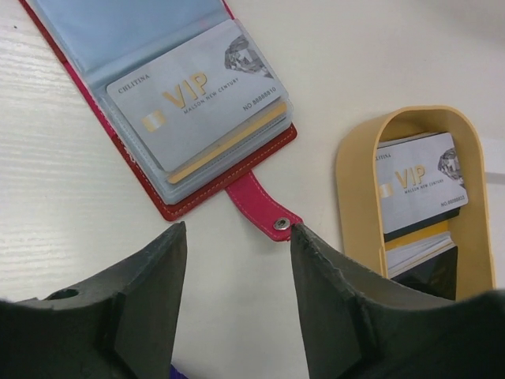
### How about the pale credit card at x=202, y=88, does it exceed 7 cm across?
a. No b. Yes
a. No

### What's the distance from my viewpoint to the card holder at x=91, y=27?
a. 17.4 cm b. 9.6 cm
a. 17.4 cm

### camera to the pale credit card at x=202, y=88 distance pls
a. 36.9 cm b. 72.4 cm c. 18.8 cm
c. 18.8 cm

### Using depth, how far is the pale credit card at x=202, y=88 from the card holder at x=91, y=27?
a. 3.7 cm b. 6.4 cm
b. 6.4 cm

